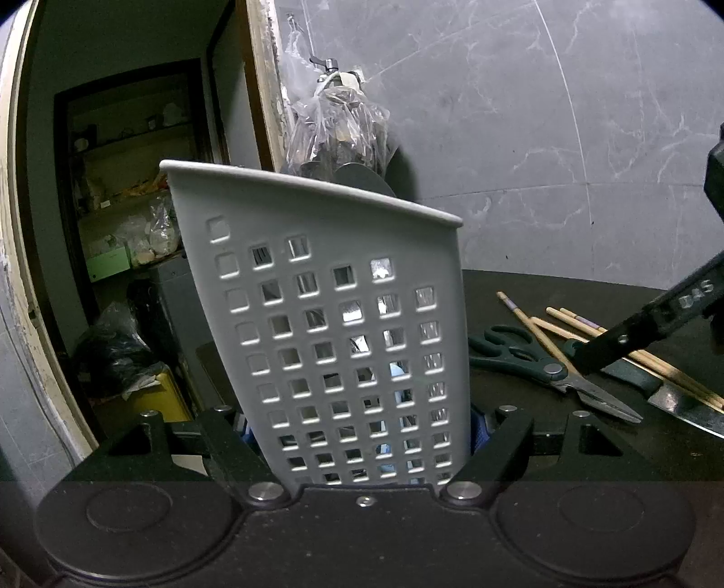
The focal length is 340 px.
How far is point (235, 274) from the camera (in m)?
0.079
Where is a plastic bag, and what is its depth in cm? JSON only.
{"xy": [340, 127], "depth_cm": 52.3}
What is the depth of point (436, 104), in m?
0.529
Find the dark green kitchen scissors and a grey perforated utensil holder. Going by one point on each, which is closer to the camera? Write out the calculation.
Dark green kitchen scissors: at (509, 350), depth ~ 28.0 cm
Grey perforated utensil holder: at (330, 291), depth ~ 8.2 cm
Compare the depths: 8.2 < 28.0
Answer: grey perforated utensil holder
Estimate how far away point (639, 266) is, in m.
0.357
